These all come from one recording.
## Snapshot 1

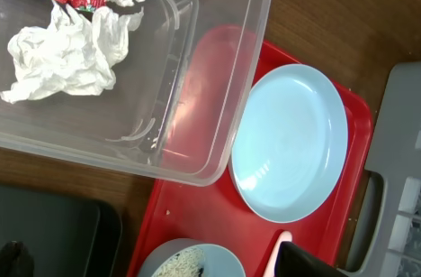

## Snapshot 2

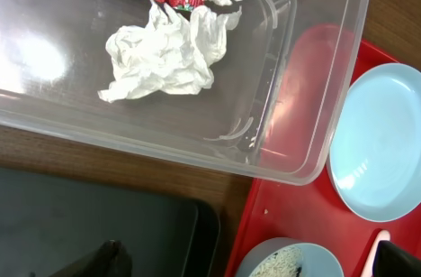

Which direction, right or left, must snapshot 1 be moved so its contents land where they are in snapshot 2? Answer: right
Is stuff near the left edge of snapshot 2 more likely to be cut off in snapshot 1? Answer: yes
